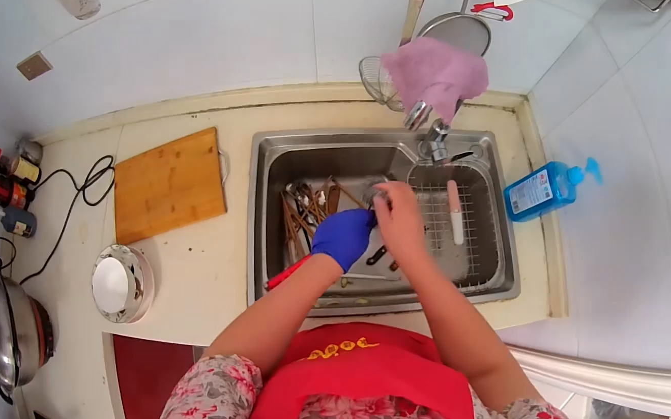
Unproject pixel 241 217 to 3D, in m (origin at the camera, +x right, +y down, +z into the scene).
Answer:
(-0.210, 0.018, 0.680)

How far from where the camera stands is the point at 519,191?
623 mm

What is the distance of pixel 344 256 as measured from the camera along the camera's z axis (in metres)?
0.443

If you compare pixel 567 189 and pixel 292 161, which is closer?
pixel 567 189

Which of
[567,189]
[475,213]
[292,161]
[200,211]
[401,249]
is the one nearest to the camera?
[401,249]

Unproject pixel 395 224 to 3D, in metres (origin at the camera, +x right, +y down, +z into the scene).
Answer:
(0.087, 0.022, 0.447)

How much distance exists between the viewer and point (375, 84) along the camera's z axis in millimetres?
510

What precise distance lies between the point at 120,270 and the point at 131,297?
0.085 metres

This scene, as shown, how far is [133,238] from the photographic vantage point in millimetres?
657

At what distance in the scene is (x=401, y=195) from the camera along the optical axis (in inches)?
18.48

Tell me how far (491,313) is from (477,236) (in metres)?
0.208

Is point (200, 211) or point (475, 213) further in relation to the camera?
point (475, 213)

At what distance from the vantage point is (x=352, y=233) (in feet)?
1.504

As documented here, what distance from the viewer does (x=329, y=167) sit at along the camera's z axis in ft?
2.957

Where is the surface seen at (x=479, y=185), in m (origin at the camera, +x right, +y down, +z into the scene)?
(0.369, -0.063, 0.745)

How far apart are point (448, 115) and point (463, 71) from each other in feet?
0.213

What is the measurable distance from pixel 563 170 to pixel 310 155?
0.663 meters

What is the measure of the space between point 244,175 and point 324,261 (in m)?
0.375

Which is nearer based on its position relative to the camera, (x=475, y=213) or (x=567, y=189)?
(x=567, y=189)

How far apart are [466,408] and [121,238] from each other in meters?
0.789

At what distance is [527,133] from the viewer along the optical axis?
71.6 cm

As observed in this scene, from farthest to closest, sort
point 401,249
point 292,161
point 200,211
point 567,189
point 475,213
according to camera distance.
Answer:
1. point 292,161
2. point 475,213
3. point 200,211
4. point 567,189
5. point 401,249

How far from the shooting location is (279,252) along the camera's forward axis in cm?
80.2
